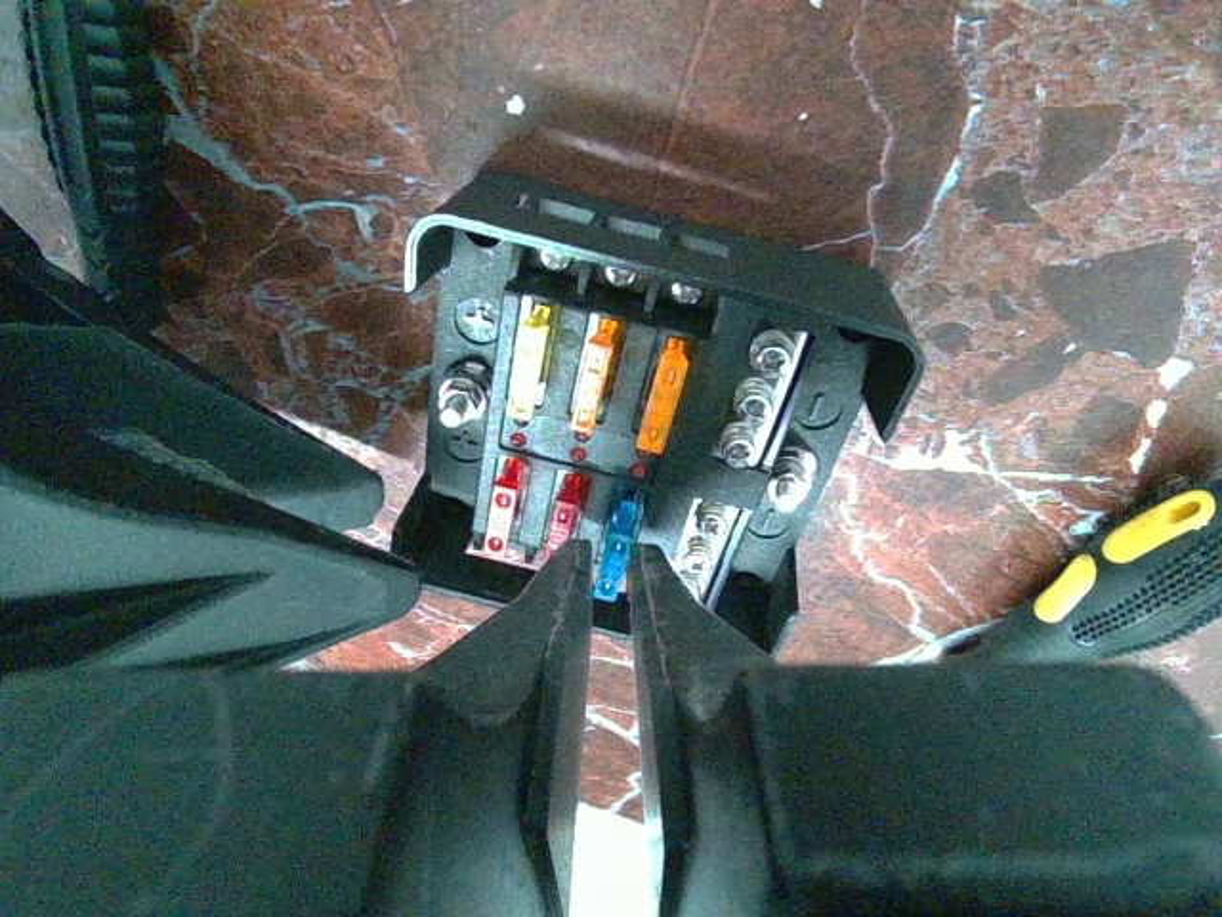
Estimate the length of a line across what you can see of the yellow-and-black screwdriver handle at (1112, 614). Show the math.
True size ≈ 2.2 cm
Edges: (1081, 553), (1130, 650)
Size in the image = √((1130 - 1081)² + (650 - 553)²) = 109 px
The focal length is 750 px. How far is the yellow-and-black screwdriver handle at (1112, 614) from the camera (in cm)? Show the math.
Depth = focal length × true size / size in the image = 750 × 2.2 / 109 = 15.1 cm
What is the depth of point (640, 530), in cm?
15.6
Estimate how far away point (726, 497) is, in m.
0.148
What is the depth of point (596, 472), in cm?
15.1
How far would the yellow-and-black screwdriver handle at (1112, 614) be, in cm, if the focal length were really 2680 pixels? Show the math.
Depth = focal length × true size / size in the image = 2680 × 2.2 / 109 = 54.1 cm
